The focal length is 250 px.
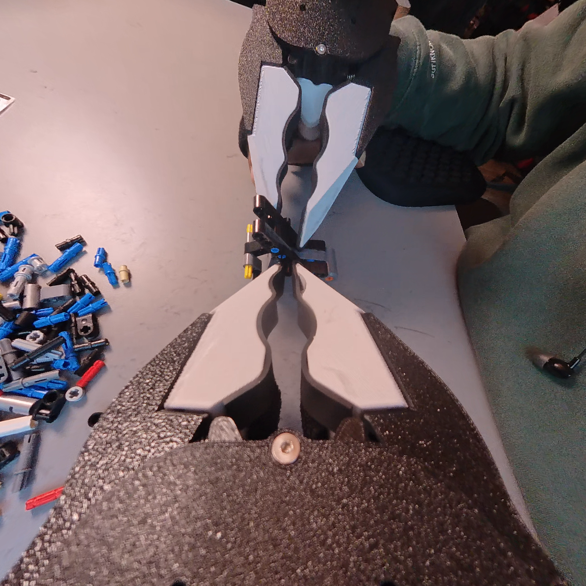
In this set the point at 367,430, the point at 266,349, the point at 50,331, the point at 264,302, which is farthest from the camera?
the point at 50,331

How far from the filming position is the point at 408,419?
62mm

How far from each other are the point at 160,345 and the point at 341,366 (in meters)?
0.131

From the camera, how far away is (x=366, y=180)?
27.5 cm

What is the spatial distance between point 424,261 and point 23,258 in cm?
32.1

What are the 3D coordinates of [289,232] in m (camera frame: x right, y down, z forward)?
(-0.002, -0.037, 0.151)

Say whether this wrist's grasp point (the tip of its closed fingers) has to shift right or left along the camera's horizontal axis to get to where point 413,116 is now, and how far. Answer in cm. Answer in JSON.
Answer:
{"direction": "right", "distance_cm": 13.4}

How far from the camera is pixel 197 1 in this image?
37.3 centimetres

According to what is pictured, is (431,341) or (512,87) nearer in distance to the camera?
(431,341)

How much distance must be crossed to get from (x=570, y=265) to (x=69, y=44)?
51.1 centimetres

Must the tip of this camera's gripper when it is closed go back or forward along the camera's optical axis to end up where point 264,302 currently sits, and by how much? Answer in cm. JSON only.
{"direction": "back", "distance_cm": 5.1}

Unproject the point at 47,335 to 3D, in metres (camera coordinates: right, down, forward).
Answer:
(-0.143, 0.025, 0.144)

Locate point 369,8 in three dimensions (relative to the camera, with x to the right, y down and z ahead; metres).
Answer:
(0.044, -0.163, 0.141)

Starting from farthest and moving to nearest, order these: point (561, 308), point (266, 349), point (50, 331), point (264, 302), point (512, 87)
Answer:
point (512, 87) → point (561, 308) → point (50, 331) → point (264, 302) → point (266, 349)

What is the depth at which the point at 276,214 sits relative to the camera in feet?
0.455

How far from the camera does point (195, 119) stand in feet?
0.850

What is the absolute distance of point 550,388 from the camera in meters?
0.169

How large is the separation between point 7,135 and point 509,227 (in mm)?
454

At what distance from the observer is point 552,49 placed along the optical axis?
9.67 inches

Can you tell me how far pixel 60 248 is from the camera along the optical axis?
167mm

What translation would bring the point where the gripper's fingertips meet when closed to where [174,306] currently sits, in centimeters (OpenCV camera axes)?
(-8.2, 2.4, 1.8)

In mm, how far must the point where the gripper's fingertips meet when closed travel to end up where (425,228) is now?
196

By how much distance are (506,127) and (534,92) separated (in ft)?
0.114

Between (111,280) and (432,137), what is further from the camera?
(432,137)

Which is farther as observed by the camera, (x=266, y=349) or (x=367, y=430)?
(x=266, y=349)

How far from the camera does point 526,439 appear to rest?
0.172 m

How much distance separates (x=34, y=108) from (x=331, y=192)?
27.7cm
